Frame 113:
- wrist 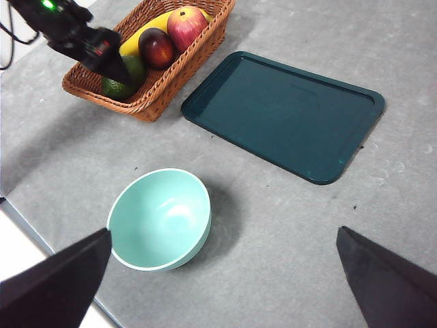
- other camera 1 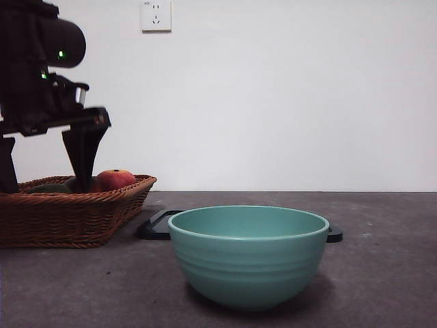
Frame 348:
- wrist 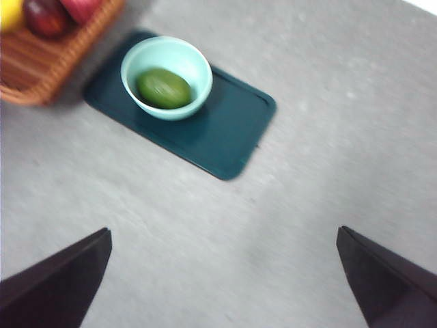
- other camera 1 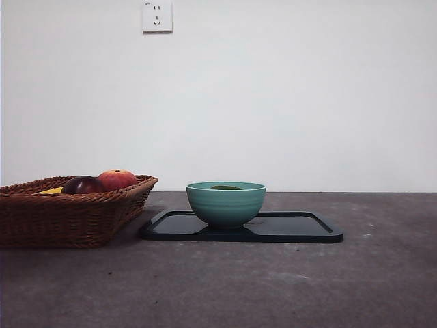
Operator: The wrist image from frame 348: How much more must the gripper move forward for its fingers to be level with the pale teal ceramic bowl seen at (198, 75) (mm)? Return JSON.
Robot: {"estimate_mm": 369}
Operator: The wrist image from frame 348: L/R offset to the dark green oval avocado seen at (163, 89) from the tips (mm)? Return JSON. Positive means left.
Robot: {"left_mm": 84}
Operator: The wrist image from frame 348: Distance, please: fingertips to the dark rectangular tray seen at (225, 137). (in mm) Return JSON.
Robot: {"estimate_mm": 350}
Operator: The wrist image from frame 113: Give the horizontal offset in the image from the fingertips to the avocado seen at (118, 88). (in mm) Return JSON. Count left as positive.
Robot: {"left_mm": 171}
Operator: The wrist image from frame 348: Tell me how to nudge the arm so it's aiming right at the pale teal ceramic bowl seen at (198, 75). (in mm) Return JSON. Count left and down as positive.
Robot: {"left_mm": 38, "down_mm": -27}
